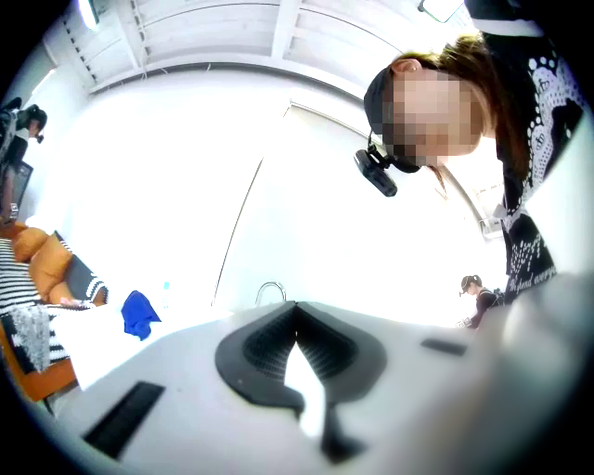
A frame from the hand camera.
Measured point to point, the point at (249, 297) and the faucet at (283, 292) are 361 mm apart.
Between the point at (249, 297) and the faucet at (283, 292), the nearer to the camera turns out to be the faucet at (283, 292).
